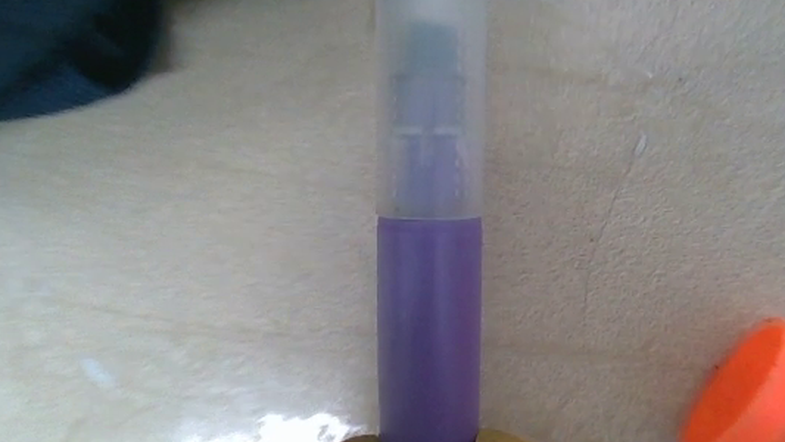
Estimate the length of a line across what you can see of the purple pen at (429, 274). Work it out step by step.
True size ≈ 1.5 cm
Opposite edges: (377, 274), (480, 274)
Apparent size = 480 - 377 = 103 px
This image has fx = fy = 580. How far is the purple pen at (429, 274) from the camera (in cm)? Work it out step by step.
Depth = focal length · true size / apparent size = 580 · 1.5 / 103 = 8.4 cm
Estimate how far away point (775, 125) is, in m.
0.091
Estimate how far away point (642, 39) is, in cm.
9.2
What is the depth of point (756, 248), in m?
0.093
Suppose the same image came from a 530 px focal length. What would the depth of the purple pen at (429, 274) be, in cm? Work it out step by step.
Depth = focal length · true size / apparent size = 530 · 1.5 / 103 = 7.7 cm
